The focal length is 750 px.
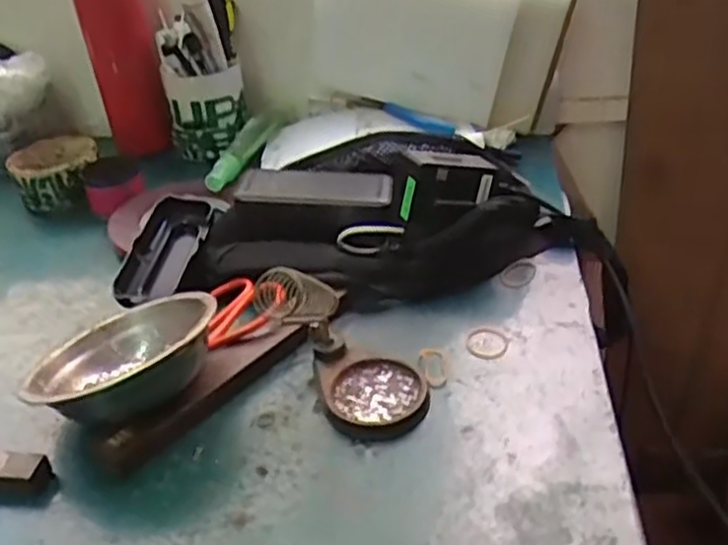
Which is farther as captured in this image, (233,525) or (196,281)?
(196,281)

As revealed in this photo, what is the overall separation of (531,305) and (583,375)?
8.3cm

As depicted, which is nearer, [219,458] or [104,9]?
[219,458]

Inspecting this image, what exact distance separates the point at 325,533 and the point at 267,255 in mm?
249

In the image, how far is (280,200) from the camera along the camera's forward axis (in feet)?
2.029

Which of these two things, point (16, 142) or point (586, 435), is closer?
point (586, 435)

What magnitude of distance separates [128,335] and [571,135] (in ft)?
1.640

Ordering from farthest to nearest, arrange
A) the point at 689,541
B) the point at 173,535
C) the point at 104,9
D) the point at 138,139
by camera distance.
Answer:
the point at 689,541 → the point at 138,139 → the point at 104,9 → the point at 173,535

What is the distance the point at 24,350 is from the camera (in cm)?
56.8

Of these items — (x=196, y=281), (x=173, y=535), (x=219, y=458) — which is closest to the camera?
(x=173, y=535)

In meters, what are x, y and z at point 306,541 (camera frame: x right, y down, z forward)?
(-0.031, 0.146, 0.410)

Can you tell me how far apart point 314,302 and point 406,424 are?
10.0cm

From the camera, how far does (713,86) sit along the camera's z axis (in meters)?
0.813

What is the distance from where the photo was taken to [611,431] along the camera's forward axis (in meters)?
0.458

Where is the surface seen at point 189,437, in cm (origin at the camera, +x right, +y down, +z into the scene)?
(-11.0, 10.5, 48.4)

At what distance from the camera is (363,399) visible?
1.622 ft

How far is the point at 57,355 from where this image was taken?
1.681ft

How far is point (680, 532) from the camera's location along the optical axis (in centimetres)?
97.7

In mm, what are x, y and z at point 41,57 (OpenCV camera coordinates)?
(-335, -224, 794)

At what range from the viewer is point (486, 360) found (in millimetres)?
518

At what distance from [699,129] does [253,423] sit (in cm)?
59.4

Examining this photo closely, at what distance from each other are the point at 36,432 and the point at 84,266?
0.191 meters

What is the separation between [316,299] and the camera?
49.9 centimetres
